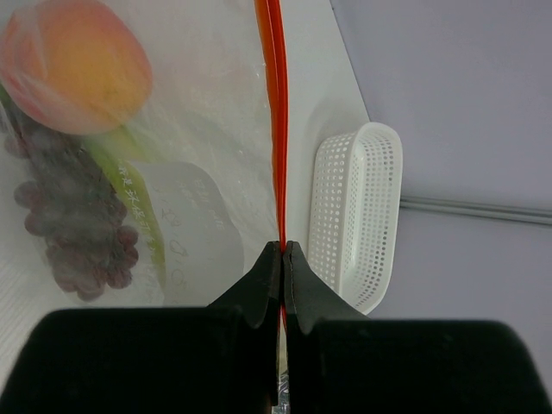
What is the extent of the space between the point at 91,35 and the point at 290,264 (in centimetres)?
30.1

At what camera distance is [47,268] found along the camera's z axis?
291 mm

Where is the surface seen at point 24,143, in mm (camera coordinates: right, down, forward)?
(-204, -51, 266)

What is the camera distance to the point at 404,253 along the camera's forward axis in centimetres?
88.9

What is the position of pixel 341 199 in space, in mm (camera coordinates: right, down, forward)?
(97, -13, 538)

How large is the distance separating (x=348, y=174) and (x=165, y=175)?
0.917 ft

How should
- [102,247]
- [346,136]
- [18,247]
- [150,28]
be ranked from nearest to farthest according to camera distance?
[18,247], [102,247], [150,28], [346,136]

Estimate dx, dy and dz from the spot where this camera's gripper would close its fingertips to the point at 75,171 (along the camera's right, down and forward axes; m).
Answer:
(-0.180, -0.051, 0.143)

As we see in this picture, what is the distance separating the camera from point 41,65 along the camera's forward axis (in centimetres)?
26.5

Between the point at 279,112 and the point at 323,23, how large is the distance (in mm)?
536

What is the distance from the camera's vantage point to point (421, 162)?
822mm

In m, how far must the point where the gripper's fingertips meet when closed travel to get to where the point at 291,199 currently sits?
0.408

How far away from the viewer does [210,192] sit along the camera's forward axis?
0.411 metres

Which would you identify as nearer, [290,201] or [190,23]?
[190,23]

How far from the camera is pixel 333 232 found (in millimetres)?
551

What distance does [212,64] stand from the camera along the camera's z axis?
1.333ft

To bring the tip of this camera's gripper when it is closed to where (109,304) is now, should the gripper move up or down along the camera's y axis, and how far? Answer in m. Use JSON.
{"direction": "down", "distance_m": 0.076}

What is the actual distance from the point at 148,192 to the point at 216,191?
8.9 centimetres

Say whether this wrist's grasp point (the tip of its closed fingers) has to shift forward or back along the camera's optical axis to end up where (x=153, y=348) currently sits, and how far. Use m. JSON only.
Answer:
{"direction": "back", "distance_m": 0.117}

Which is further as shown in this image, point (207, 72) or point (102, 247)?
point (207, 72)

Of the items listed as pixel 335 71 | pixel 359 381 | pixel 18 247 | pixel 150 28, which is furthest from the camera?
pixel 335 71

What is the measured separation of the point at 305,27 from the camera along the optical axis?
534mm

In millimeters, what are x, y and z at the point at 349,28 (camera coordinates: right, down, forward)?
(129, -334, 621)

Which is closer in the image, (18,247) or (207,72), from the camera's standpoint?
(18,247)

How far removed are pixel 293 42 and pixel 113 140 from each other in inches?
12.86

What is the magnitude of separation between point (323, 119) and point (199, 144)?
0.278 m

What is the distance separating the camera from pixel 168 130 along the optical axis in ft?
1.211
